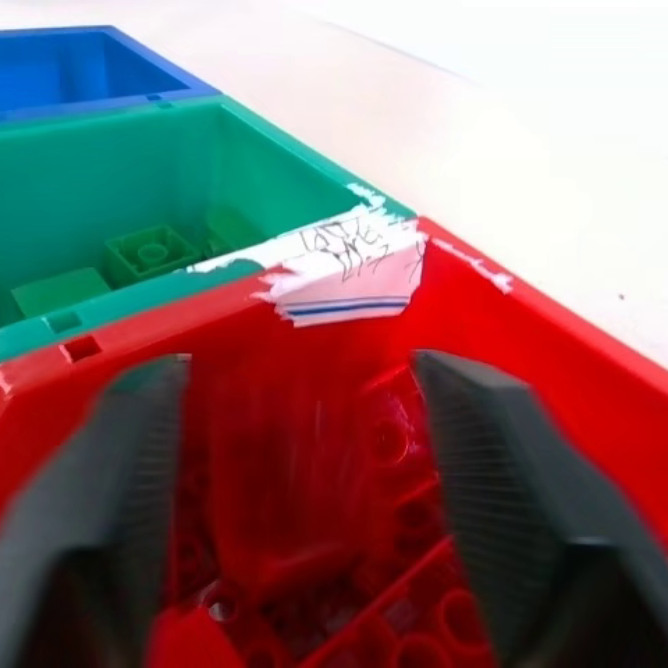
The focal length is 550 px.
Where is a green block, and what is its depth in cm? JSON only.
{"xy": [54, 292], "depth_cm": 22.7}
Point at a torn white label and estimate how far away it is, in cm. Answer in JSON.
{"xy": [348, 265], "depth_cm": 16.2}
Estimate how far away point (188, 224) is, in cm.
26.7
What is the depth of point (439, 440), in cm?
9.4
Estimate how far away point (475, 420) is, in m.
0.078
